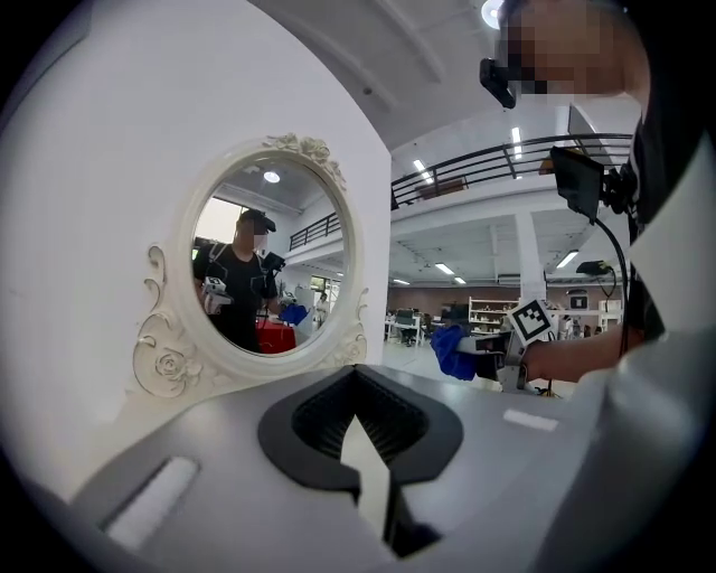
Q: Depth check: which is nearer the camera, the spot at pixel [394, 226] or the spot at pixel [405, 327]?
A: spot at pixel [394, 226]
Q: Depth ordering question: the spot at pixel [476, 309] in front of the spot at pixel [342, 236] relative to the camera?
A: no
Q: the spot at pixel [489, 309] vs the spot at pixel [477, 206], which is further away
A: spot at pixel [489, 309]
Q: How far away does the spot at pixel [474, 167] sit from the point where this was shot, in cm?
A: 225
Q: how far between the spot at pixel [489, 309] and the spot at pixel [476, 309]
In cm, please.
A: 46
